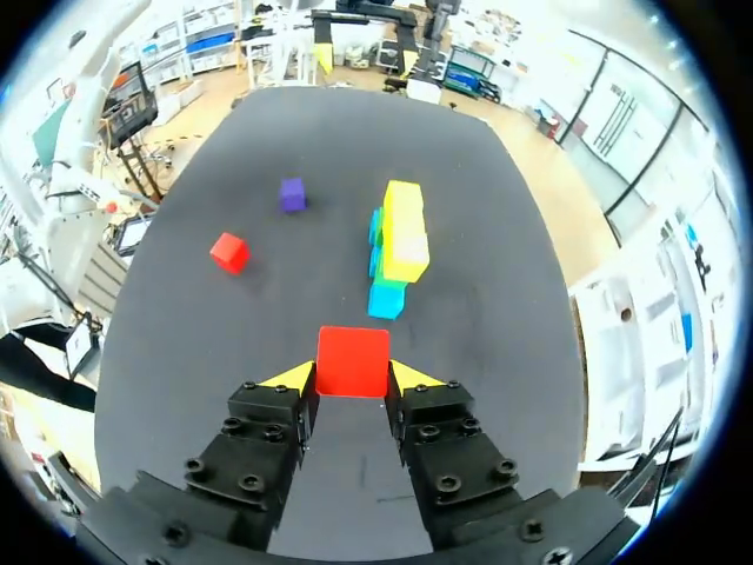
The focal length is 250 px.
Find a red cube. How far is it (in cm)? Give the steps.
Location: (351, 353)
Edges: (316, 360), (389, 364)
Size in the image = √((389 - 316)² + (364 - 360)²) = 73 px
Real size ≈ 3.0 cm
Depth = focal length · real size / size in the image = 250 · 3.0 / 73 = 10.3 cm
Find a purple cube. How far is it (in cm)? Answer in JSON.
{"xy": [291, 191], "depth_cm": 28.5}
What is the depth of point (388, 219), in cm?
21.6
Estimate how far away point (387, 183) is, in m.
0.357
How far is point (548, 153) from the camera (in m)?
2.373
